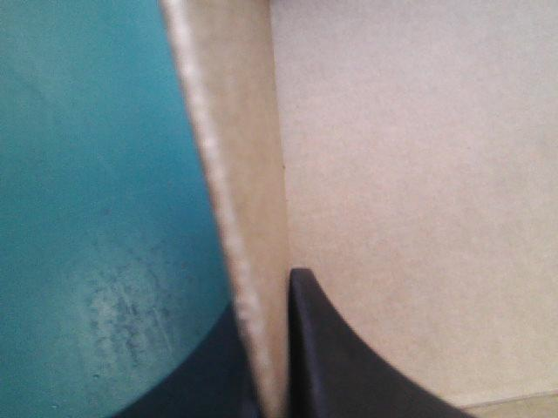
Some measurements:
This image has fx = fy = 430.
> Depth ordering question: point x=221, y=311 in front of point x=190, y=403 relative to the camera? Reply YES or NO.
NO
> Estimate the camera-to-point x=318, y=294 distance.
10.0 centimetres
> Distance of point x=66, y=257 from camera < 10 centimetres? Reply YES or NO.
NO
